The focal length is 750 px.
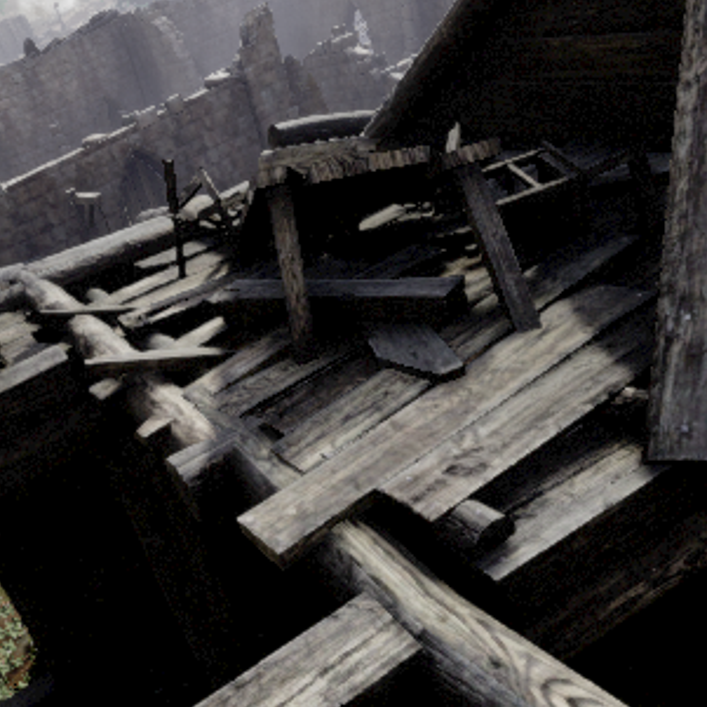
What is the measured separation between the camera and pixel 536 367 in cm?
408

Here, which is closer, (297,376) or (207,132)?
(297,376)

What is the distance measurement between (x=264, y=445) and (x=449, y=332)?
1.28 m

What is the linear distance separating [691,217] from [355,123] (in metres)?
8.92

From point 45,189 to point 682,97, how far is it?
58.8ft

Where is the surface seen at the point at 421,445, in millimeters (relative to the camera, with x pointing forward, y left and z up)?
(3748, -319, -463)

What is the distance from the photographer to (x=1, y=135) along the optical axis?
35.7 metres

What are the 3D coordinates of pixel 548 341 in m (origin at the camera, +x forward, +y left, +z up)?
(4.26, -1.01, 0.04)

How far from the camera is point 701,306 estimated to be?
349 cm

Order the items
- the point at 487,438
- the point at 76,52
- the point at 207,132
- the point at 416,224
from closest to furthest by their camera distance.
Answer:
the point at 487,438 < the point at 416,224 < the point at 207,132 < the point at 76,52

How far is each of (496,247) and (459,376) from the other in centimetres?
88

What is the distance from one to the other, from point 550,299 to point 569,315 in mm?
186

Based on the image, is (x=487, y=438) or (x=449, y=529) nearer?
(x=449, y=529)

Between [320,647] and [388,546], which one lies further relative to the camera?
[388,546]

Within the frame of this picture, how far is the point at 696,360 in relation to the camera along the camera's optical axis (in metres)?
3.42

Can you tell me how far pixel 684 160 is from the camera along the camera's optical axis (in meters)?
3.78

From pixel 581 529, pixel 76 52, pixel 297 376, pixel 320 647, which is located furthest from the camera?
pixel 76 52

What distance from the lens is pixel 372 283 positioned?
16.5 feet

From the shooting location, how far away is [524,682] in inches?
100

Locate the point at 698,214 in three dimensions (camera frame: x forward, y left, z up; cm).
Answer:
(363, -146, 57)

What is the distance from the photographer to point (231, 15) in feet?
138

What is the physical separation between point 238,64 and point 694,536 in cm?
2149

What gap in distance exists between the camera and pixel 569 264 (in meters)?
4.85
